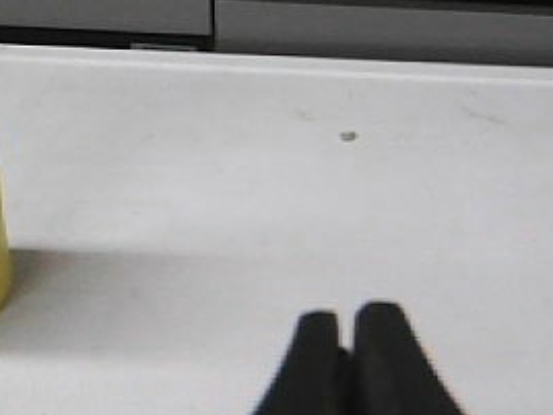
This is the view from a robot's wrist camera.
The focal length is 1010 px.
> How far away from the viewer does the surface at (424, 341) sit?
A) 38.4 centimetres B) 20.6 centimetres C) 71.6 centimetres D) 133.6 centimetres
A)
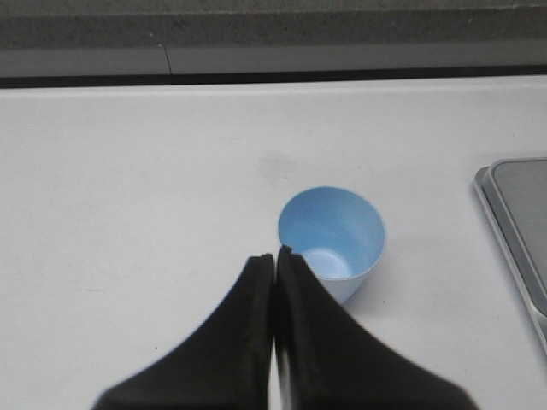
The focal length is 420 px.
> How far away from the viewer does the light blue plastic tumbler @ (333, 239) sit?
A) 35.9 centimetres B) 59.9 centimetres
A)
